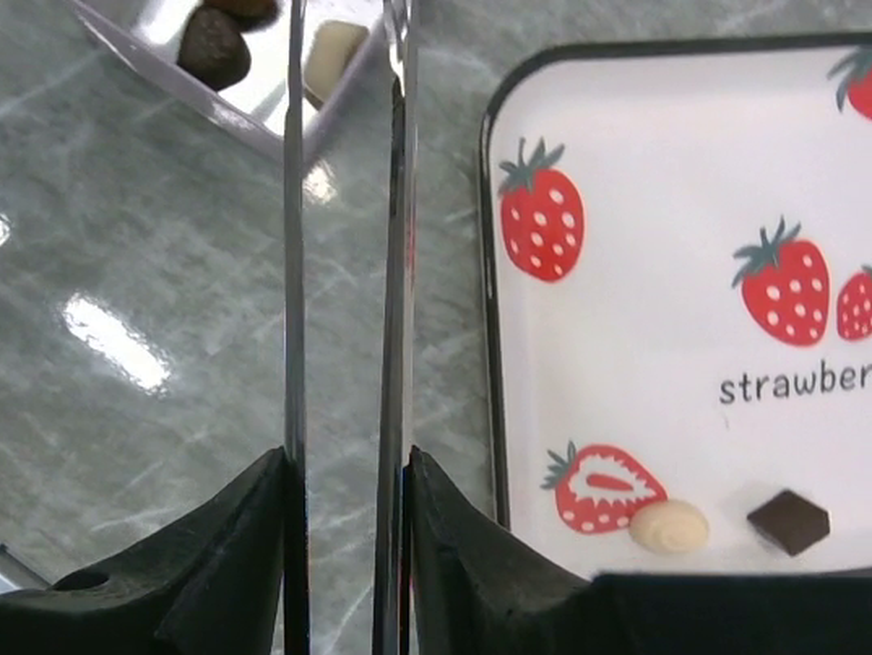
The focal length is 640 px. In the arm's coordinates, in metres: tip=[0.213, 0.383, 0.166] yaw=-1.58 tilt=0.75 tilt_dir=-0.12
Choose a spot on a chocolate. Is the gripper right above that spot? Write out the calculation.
Chocolate: at (788, 519)
Spot straight below the gripper: (330, 385)
Gap right in the picture ≈ 0.229 m
Gap up in the picture ≈ -0.070 m
Picture right, in the arm's axes = (cos(yaw), sin(yaw)) = (cos(-1.58), sin(-1.58)) = (-0.009, -1.000)
Picture up, in the arm's axes = (-sin(yaw), cos(yaw)) = (1.000, -0.009)
Move = gap right × picture right + gap up × picture up = 0.229 × (-0.009, -1.000) + (-0.070) × (1.000, -0.009) = (-0.072, -0.228) m
Target = tip + move = (0.213, 0.383) + (-0.072, -0.228) = (0.141, 0.155) m
Length of the move = √((-0.072)² + (-0.228)²) = 0.239 m
Lined up (within 0.02 m)? 0.239 ≥ 0.02, so no
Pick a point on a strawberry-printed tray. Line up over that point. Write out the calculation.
Strawberry-printed tray: at (679, 190)
Spot straight below the gripper: (330, 385)
Gap right in the picture ≈ 0.166 m
Gap up in the picture ≈ 0.091 m
Picture right, in the arm's axes = (cos(yaw), sin(yaw)) = (cos(-1.58), sin(-1.58)) = (-0.009, -1.000)
Picture up, in the arm's axes = (-sin(yaw), cos(yaw)) = (1.000, -0.009)
Move = gap right × picture right + gap up × picture up = 0.166 × (-0.009, -1.000) + 0.091 × (1.000, -0.009) = (0.090, -0.167) m
Target = tip + move = (0.213, 0.383) + (0.090, -0.167) = (0.303, 0.216) m
Length of the move = √(0.090² + (-0.167)²) = 0.190 m
Lined up before the move (within 0.02 m)? 0.190 ≥ 0.02, so no
